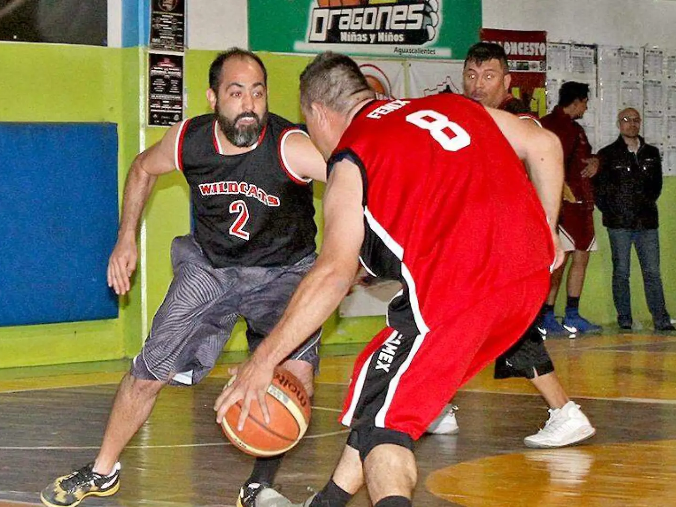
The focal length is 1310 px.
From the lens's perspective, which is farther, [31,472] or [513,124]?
[31,472]

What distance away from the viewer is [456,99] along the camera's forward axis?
4551 mm

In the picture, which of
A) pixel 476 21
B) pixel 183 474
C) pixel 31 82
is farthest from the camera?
pixel 476 21

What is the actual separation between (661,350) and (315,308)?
28.1 feet

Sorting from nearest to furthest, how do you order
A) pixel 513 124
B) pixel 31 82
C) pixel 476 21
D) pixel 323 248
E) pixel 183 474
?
pixel 323 248 < pixel 513 124 < pixel 183 474 < pixel 31 82 < pixel 476 21

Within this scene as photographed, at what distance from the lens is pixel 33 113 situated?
11.9 m

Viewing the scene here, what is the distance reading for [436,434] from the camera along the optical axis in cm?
762

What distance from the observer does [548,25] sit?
587 inches

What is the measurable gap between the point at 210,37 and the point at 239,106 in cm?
687

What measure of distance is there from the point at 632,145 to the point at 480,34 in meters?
2.11

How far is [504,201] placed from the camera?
4.33 metres

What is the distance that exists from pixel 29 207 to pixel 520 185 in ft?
26.1

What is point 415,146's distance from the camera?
4201 mm

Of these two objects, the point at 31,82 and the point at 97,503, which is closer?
the point at 97,503

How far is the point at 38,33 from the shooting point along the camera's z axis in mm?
11892

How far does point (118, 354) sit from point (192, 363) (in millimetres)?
6534

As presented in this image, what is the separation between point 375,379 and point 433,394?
0.19m

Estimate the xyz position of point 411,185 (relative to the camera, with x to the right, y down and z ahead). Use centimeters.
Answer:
(23, -22, 417)

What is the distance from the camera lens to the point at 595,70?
15.3 metres

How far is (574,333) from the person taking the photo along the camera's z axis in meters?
13.6

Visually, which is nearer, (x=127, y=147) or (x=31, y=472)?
(x=31, y=472)

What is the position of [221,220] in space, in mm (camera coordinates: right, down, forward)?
(-532, -148, 6017)

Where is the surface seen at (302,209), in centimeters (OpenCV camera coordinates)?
(-16, -20, 606)
